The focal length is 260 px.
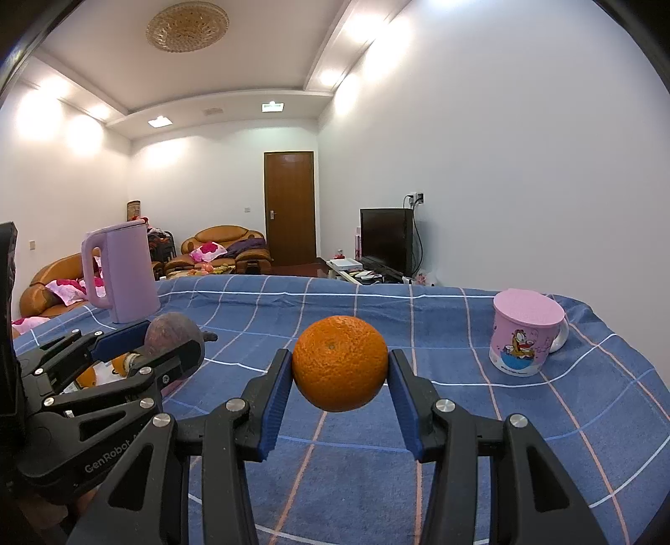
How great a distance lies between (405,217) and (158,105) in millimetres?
3804

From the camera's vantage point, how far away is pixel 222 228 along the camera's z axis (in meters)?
3.767

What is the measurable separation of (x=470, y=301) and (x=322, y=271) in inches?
145.92

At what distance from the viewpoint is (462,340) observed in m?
0.343

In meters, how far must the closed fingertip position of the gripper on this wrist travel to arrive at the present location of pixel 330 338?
0.024

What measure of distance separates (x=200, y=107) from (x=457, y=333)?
14.296 feet

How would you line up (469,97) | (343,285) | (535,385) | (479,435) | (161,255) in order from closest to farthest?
(479,435), (535,385), (343,285), (469,97), (161,255)

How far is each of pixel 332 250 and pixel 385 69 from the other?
2.677m

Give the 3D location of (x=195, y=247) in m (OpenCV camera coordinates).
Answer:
(-2.159, -0.618, 3.430)

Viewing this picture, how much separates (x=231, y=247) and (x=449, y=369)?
362.6 cm

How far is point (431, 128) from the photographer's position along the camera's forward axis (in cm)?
131.5

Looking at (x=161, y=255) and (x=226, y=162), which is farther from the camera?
(x=226, y=162)

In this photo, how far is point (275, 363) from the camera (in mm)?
104

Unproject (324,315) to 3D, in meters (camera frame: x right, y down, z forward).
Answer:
(-0.022, 0.042, 0.411)

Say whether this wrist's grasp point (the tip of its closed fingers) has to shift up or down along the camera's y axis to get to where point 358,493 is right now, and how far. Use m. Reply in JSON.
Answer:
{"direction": "down", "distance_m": 0.108}

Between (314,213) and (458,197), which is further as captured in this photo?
(314,213)

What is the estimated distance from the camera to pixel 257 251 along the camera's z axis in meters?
3.394

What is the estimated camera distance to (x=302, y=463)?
0.168m

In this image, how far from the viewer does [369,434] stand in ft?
0.647

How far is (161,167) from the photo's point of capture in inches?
131.32

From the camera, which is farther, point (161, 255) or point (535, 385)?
point (161, 255)

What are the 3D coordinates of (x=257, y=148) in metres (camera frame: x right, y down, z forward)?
(-1.397, -2.426, 3.840)

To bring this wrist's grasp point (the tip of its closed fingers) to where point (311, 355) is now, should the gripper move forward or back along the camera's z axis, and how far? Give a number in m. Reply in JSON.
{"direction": "back", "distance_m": 0.022}

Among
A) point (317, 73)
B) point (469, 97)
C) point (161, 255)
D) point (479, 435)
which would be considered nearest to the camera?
point (479, 435)

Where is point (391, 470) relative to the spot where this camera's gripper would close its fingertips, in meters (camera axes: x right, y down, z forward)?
(0.039, 0.102, 0.028)

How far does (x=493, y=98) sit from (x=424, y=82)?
2.145ft

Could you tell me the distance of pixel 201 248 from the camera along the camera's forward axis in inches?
128.31
